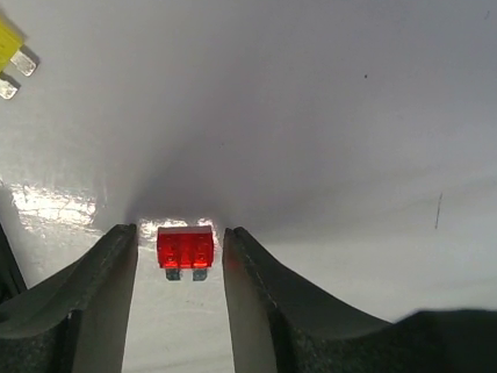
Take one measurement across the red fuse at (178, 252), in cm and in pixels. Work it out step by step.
True size ~ 1.8 cm
Edges: (157, 252), (213, 252)
Size in pixels = 213 - 157 = 56 px
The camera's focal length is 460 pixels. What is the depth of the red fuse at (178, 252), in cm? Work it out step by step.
Distance = focal length * true size / size in pixels = 460 * 1.8 / 56 = 14.8 cm
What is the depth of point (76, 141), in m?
0.138
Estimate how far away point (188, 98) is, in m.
0.133
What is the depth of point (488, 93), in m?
0.134
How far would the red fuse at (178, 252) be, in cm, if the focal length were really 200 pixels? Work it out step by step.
Distance = focal length * true size / size in pixels = 200 * 1.8 / 56 = 6.4 cm
